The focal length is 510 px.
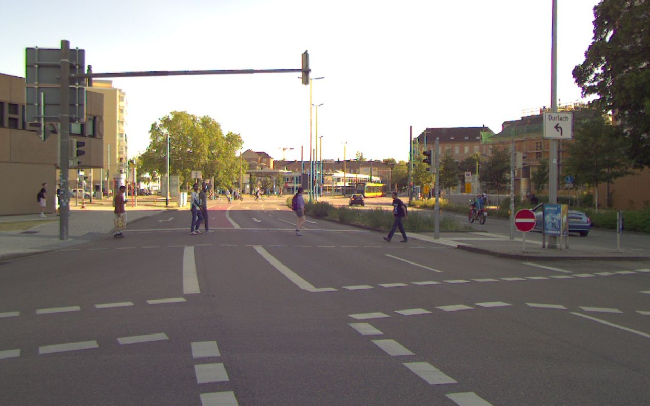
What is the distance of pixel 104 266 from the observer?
9.72 m

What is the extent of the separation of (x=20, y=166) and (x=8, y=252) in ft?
62.9

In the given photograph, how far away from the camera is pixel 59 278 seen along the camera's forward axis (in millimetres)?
8299

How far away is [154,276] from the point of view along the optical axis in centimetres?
864

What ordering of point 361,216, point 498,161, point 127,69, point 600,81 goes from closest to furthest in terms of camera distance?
1. point 127,69
2. point 361,216
3. point 600,81
4. point 498,161

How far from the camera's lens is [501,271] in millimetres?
10639

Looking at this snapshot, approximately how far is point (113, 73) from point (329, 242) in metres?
8.84

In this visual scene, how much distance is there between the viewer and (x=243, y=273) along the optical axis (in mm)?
9124

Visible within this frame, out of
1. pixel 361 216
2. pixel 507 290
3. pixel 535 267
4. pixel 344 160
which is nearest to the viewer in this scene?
pixel 507 290

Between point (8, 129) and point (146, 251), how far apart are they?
811 inches

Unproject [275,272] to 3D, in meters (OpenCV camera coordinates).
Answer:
(-0.91, 1.22, 9.37)

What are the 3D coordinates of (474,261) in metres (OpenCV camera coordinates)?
(3.40, 1.29, 12.11)

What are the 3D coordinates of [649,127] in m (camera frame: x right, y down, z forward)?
(17.65, -3.99, 29.48)

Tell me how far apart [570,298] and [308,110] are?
4290cm

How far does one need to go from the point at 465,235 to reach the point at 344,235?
4594mm

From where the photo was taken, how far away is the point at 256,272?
928cm

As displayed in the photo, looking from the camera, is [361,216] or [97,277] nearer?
[97,277]

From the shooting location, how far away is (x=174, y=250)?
1205 cm

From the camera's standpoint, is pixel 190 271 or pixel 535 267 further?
pixel 535 267

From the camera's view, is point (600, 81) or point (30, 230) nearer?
point (30, 230)

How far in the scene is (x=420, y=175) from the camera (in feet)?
216

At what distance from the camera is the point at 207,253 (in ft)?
38.0

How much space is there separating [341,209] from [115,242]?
16.0 metres
